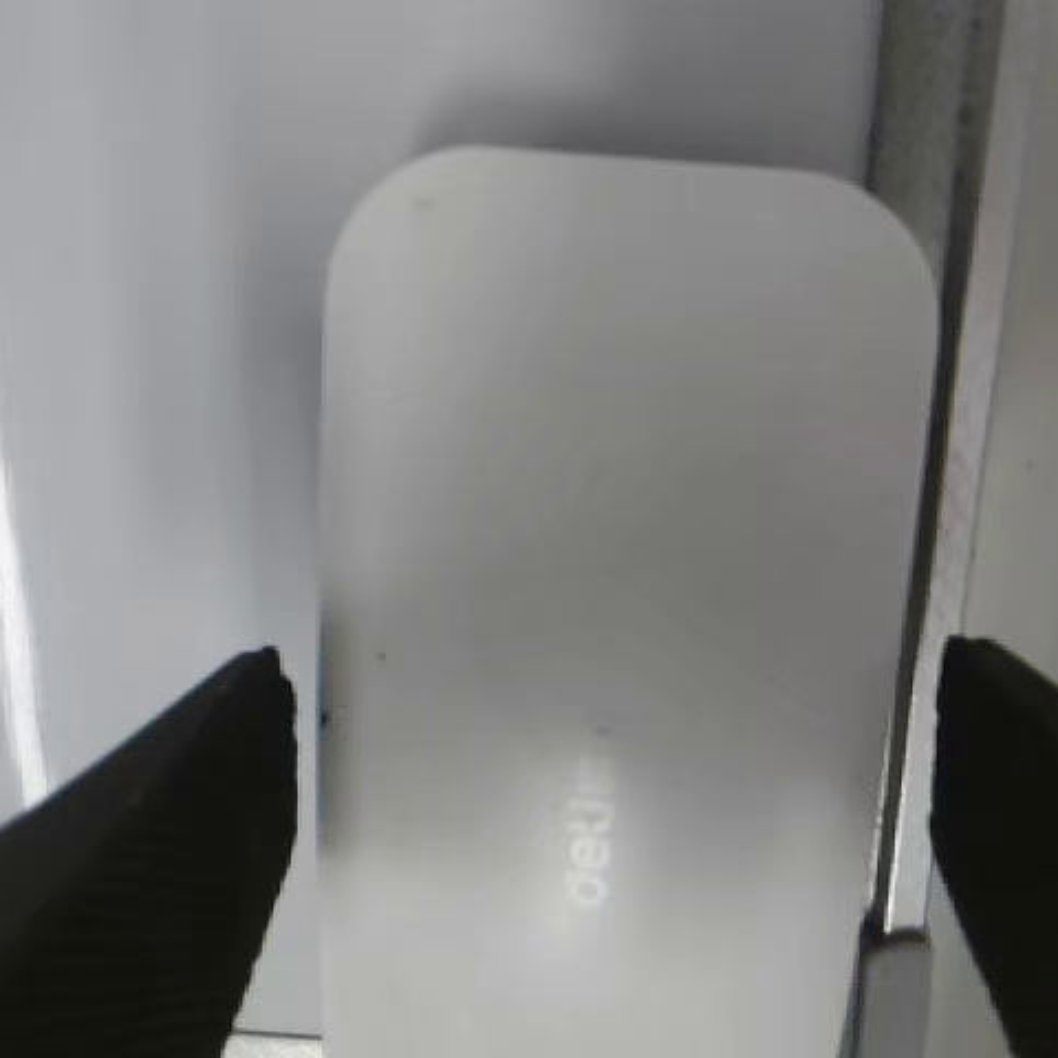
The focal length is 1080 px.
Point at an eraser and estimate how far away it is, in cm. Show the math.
Position in the image: (616, 508)
Edges: (321, 600), (901, 613)
Span in pixels = √((901 − 321)² + (613 − 600)²) = 580 px
True span ≈ 6.4 cm
Distance from the camera = focal length × true span ÷ span in pixels = 1080 × 6.4 ÷ 580 = 11.9 cm
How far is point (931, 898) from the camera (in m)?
0.168
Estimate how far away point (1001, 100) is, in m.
0.132
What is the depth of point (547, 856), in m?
0.124
